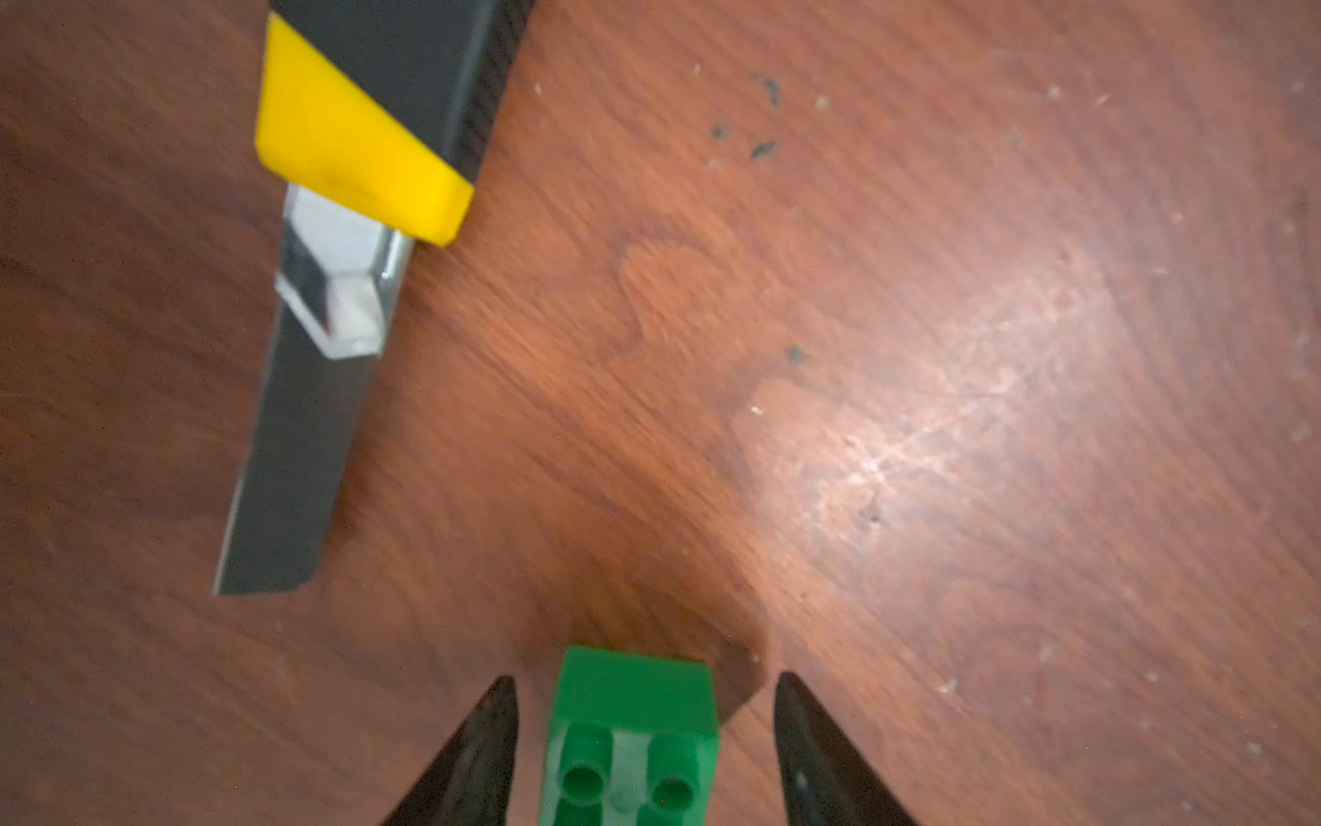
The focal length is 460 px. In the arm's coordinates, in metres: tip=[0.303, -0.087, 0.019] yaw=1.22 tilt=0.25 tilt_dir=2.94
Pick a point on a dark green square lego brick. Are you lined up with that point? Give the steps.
Dark green square lego brick: pixel (635, 727)
Spot straight below the gripper: (651, 688)
Error right in the picture ≈ -0.003 m
Error up in the picture ≈ 0.000 m
Picture right, in the arm's axes = (cos(yaw), sin(yaw)) = (cos(1.22), sin(1.22)) = (0.344, 0.939)
Picture up, in the arm's axes = (-sin(yaw), cos(yaw)) = (-0.939, 0.344)
Move = error right × picture right + error up × picture up = -0.003 × (0.344, 0.939) + 0.000 × (-0.939, 0.344) = (-0.001, -0.003) m
Goal = tip + move = (0.303, -0.087) + (-0.001, -0.003) = (0.302, -0.090) m
Distance to move = √((-0.001)² + (-0.003)²) = 0.003 m
Lined up (within 0.02 m)? 0.003 < 0.02, so yes
